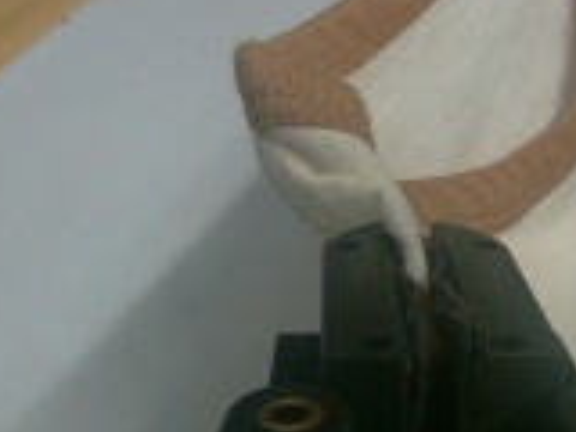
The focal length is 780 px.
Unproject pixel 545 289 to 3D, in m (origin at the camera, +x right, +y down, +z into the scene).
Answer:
(0.049, 0.014, 0.145)

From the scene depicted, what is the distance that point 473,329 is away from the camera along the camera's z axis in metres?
0.084

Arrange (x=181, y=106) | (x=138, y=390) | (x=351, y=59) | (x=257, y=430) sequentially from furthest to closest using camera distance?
(x=181, y=106), (x=138, y=390), (x=351, y=59), (x=257, y=430)

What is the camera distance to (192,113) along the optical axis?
28.7 centimetres

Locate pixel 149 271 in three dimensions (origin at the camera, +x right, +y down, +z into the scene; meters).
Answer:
(-0.044, 0.018, 0.252)

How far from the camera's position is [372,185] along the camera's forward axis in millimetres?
114

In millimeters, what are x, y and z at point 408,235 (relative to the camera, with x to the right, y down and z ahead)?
(17, 3, 110)

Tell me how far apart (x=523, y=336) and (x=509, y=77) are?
0.303 ft

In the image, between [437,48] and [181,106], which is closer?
[437,48]

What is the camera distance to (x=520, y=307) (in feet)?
0.291

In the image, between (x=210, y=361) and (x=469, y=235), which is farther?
(x=210, y=361)

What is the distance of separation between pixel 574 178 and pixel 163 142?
0.160m

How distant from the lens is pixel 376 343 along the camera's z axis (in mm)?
83

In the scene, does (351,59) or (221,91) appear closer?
(351,59)

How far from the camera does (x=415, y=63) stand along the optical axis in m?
0.157

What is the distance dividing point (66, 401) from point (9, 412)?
0.056 feet

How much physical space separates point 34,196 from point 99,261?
3.7cm

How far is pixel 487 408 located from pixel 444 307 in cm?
1.6

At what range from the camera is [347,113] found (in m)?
0.132

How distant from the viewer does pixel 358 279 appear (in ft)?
0.312

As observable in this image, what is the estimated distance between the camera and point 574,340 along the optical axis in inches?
5.66

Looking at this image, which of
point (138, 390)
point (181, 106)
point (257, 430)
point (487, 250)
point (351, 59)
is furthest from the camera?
point (181, 106)

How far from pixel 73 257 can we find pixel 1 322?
3.0cm
